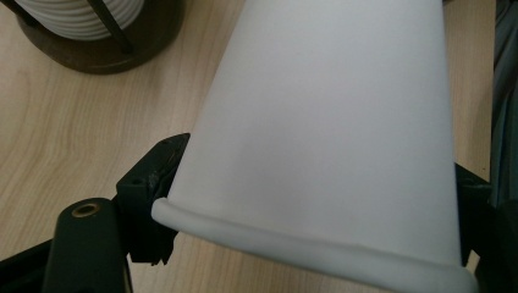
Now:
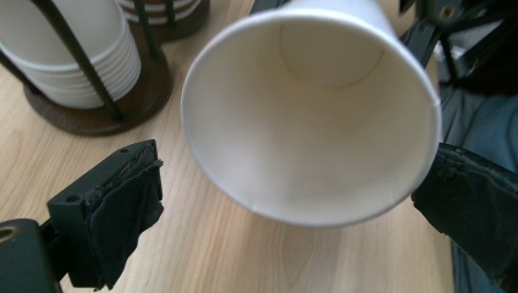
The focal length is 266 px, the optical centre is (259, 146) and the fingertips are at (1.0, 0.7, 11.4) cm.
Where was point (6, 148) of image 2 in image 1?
[15, 89]
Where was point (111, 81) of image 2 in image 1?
[115, 3]
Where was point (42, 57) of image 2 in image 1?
out of view
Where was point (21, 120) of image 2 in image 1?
[23, 58]
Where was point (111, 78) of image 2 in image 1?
[115, 1]
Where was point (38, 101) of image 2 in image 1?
[37, 35]
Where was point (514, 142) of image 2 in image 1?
out of view
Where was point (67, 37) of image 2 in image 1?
out of view
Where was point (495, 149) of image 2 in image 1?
out of view
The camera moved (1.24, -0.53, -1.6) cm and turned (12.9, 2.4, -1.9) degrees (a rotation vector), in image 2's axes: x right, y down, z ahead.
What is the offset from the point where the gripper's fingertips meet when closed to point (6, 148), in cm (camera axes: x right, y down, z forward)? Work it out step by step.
Match in image 1: (15, 89)
Lens distortion: small
Without the rotation = (15, 89) rotated by (-12.9, -2.4, 1.9) degrees = (2, 140)
Disparity in y = 140 − 148 = -8 px, too small to triangulate
Depth ≈ 19.2 cm
Right of the camera = (x − centre x) × depth / focal length = (6 − 259) × 19.2 / 266 = -18.3 cm
Down from the camera = (y − centre y) × depth / focal length = (148 − 146) × 19.2 / 266 = 0.1 cm
From the fingertips = (right, down, depth) − fingertips = (-18.3, 0.1, 19.2) − (1.0, 0.7, 11.4) = (-19.3, -0.6, 7.8) cm
If I closed now, would that point be between the fingertips? no
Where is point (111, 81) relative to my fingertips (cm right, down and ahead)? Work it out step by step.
Match in image 1: (115, 3)
Lens distortion: small
Without the rotation = (115, 3) rotated by (-12.9, -2.4, 1.9) degrees = (118, 66)
Disparity in y = 66 − 81 = -15 px
Pixels from centre = 66 − 146 = -80 px
Depth = (focal length × move down − pixels from centre × move ahead) / disparity = (266 × (-0.53) − (-80) × (-1.6)) / (-15) = (-140.98 − 128) / (-15) = -268.98 / (-15) = 17.9 cm
Right of the camera = (x − centre x) × depth / focal length = (111 − 259) × 17.9 / 266 = -10.0 cm
Down from the camera = (y − centre y) × depth / focal length = (81 − 146) × 17.9 / 266 = -4.4 cm
From the fingertips = (right, down, depth) − fingertips = (-10.0, -4.4, 17.9) − (1.0, 0.7, 11.4) = (-11.0, -5.1, 6.5) cm
If I closed now, would that point be between the fingertips? no
